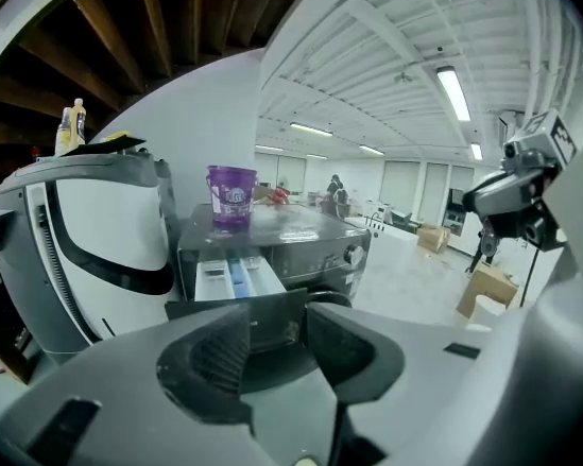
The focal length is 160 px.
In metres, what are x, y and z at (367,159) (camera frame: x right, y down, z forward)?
(3.031, -2.833, 5.623)

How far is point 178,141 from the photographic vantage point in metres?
1.242

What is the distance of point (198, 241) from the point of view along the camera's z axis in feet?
1.113

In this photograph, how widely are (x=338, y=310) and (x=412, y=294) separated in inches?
107.28

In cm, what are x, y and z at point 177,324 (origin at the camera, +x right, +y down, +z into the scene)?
(-6.0, 5.1, 6.9)

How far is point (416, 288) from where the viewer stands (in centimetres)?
212.4

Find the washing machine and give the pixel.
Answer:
[307,243]

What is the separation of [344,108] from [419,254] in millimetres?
3711

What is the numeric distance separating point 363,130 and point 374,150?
4.818 ft

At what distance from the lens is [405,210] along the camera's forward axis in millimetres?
4802

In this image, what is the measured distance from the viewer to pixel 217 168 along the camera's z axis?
43.6cm

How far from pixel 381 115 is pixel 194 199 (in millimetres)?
3953

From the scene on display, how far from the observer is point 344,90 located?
2.170m

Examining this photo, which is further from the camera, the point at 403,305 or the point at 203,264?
the point at 403,305

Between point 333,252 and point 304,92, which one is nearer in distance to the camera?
point 333,252

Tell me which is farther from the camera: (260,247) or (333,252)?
(333,252)

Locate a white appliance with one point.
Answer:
[89, 231]

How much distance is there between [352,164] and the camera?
604.6 cm

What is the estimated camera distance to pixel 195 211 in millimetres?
601

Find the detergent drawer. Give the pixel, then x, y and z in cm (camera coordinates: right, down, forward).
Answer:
(237, 277), at (-11.9, 10.1, 33.9)
